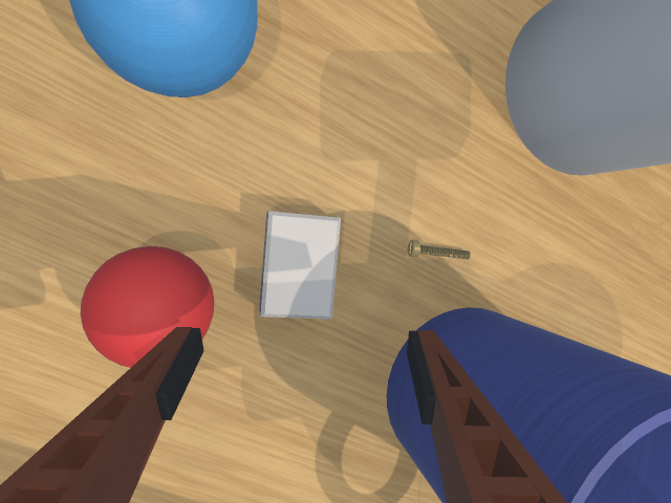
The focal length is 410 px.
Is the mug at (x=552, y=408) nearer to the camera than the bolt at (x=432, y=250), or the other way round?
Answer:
The mug.
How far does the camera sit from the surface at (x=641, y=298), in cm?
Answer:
21.7 cm.
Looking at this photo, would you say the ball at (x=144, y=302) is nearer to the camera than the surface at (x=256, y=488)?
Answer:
Yes.
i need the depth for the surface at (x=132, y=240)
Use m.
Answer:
0.162 m.
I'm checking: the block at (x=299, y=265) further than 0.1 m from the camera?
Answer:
Yes.
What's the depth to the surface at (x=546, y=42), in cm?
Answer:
16.5 cm.
